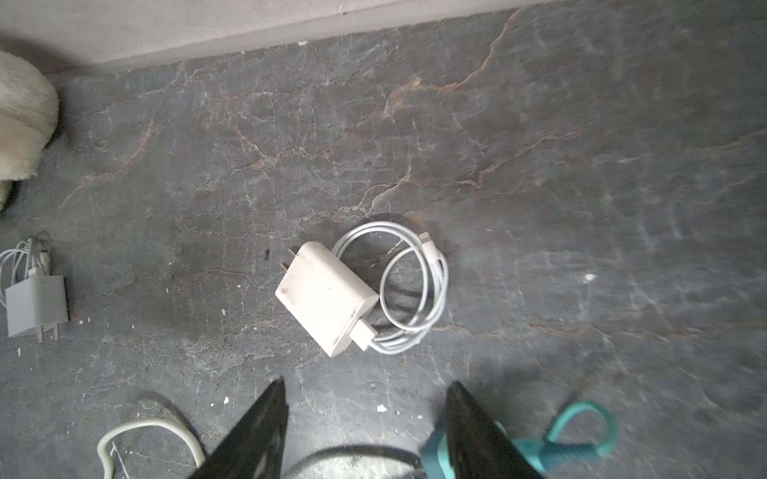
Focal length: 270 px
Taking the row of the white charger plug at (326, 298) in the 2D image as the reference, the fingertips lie below it.
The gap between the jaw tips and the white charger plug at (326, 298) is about 8.3 centimeters.
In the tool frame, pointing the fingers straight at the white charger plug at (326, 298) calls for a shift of 2.5 centimeters to the left and 2.2 centimeters down.
